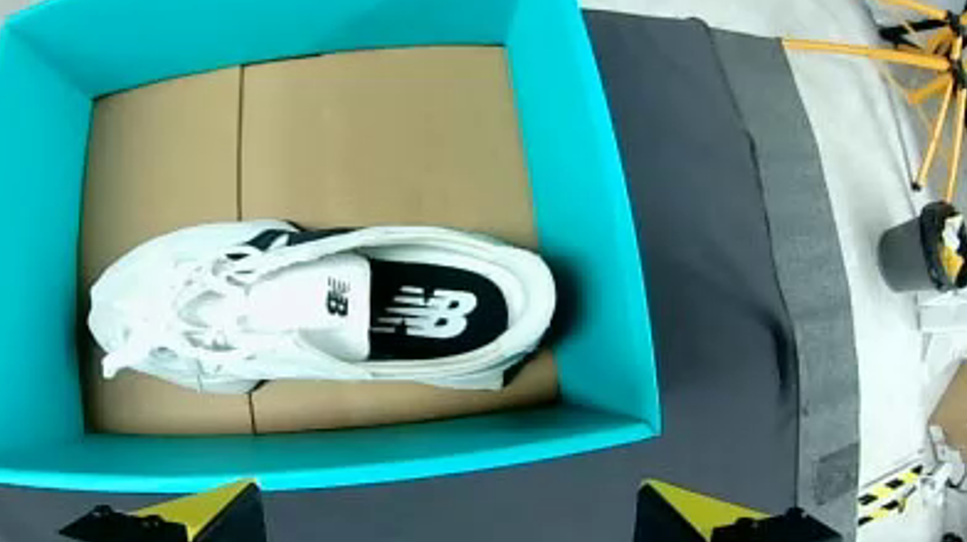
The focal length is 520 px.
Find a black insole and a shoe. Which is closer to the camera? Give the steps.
Black insole: pixel (432, 311), depth ≈ 30.2 cm
Shoe: pixel (213, 309), depth ≈ 25.6 cm
Compare the depths: 25.6 < 30.2
Closer: shoe
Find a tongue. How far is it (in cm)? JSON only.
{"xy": [319, 299], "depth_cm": 25.6}
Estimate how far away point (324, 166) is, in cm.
35.4
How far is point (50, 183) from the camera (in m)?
0.291
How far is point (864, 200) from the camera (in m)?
1.275
